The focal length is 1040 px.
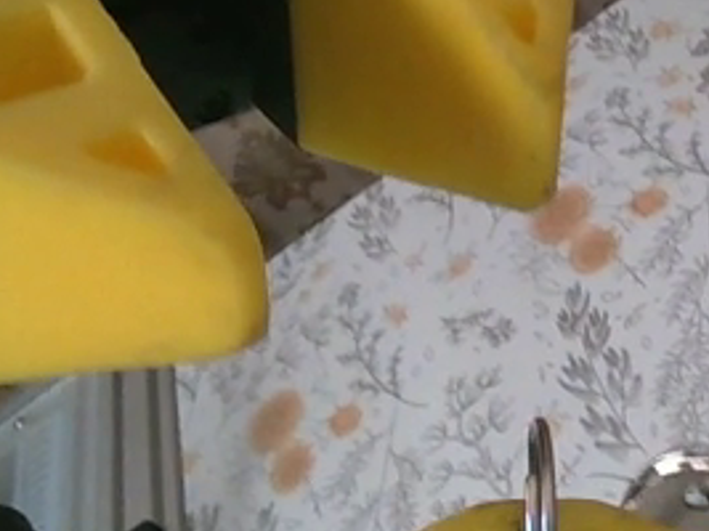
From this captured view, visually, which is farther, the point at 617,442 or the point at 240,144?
the point at 240,144

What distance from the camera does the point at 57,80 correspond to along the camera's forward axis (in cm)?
10.2

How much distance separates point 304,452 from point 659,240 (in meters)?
0.227

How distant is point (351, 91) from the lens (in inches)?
5.51

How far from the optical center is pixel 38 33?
0.099 m

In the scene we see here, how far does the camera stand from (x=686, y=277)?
1.610ft

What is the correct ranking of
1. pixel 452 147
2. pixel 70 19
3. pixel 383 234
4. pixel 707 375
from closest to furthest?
pixel 70 19 < pixel 452 147 < pixel 707 375 < pixel 383 234

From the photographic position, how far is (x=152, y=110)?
95 millimetres

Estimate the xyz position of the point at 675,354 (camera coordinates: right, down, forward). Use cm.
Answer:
(14.8, 4.2, 46.8)

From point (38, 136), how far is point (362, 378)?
515 millimetres

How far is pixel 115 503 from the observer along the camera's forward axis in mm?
676

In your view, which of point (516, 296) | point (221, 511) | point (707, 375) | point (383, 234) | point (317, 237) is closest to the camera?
point (707, 375)

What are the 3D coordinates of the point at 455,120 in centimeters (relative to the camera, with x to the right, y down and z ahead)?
(1.2, -1.7, 11.9)

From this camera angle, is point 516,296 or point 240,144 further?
point 240,144

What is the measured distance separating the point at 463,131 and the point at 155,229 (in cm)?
4.3

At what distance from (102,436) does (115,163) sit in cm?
66.1

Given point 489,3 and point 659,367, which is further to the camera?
point 659,367

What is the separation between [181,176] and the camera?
9.2cm

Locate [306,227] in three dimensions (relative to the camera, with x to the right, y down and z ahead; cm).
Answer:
(-3.4, -3.0, 80.1)

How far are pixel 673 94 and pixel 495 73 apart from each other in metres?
0.502

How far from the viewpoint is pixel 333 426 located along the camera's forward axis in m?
0.591

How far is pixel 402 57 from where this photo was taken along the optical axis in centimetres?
12.4

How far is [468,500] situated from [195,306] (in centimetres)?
42.4
